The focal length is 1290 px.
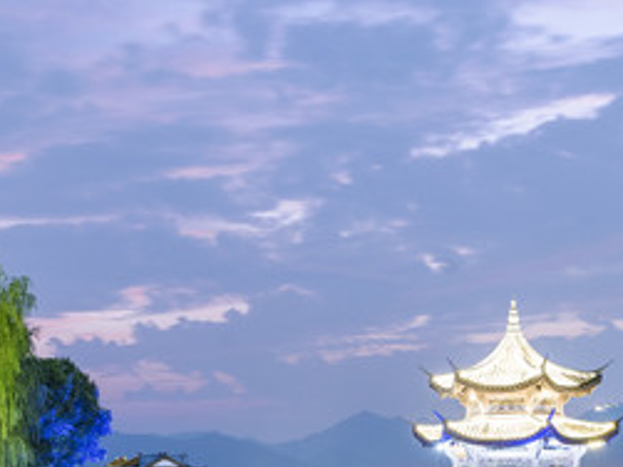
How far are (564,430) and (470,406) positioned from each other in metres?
4.19

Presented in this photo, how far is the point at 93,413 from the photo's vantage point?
227ft

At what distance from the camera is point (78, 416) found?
66.1 meters

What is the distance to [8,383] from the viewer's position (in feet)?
117

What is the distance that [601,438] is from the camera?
40.8 meters

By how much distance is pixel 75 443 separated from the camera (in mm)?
67656

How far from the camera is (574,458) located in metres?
41.6

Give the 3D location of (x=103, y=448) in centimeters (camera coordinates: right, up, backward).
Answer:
(-1178, -1223, -7396)

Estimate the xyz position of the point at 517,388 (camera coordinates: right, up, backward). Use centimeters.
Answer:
(676, -510, -4167)

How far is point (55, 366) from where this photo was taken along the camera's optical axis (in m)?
63.2

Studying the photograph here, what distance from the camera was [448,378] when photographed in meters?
43.9

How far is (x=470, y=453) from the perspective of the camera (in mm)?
42423

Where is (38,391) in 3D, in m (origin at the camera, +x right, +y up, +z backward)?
(-11.90, -6.95, -57.53)
